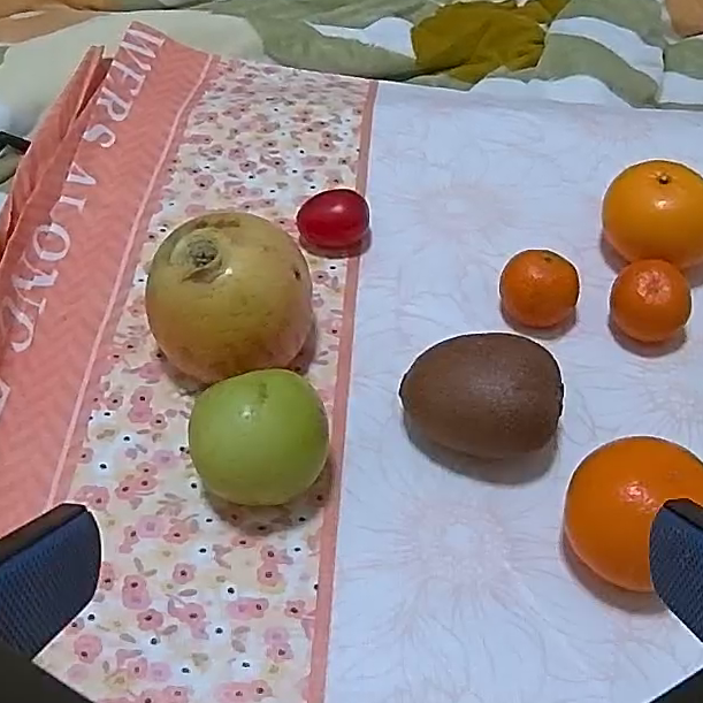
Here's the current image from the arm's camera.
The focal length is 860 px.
Viewing this photo the right way up, on which side of the orange seen at column 626, row 481 does the kiwi appear: left or right?
Answer:
left
Which side of the orange seen at column 626, row 481, right or left as the camera sees it, would you poke so that it slides farther from the kiwi?
Answer:
left
